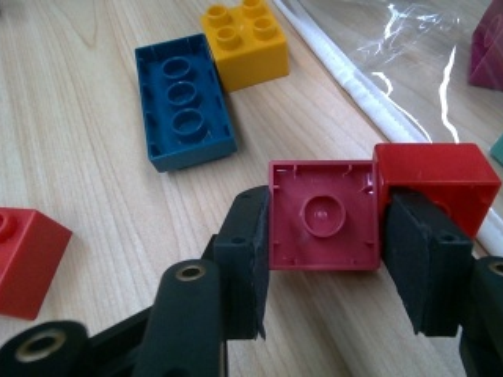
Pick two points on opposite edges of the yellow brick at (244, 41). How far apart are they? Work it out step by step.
True size ≈ 3.0 cm
Edge pixels: (213, 53), (279, 29)
Size in the image = √((279 - 213)² + (53 - 29)²) = 70 px
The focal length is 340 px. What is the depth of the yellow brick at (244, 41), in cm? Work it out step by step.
Depth = focal length · true size / size in the image = 340 · 3.0 / 70 = 14.6 cm
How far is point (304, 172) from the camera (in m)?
0.10
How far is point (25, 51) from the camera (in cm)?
17.5
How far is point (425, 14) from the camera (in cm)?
17.7
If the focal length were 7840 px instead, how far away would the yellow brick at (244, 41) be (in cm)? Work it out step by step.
Depth = focal length · true size / size in the image = 7840 · 3.0 / 70 = 336.0 cm
